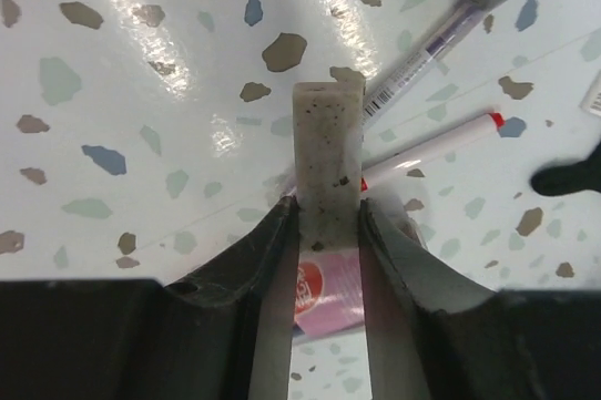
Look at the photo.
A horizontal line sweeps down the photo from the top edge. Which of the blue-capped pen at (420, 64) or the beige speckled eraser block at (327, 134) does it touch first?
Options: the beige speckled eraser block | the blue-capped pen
the blue-capped pen
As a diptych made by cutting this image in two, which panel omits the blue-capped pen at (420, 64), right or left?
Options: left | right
left
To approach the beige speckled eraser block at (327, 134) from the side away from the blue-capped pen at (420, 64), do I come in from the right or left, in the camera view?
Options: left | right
left
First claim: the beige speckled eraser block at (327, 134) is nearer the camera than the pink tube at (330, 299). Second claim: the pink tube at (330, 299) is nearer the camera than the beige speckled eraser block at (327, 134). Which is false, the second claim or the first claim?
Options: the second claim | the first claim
the second claim
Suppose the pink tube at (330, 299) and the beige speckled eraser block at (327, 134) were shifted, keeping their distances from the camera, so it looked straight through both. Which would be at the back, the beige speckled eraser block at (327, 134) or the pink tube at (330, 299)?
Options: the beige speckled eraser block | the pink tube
the pink tube
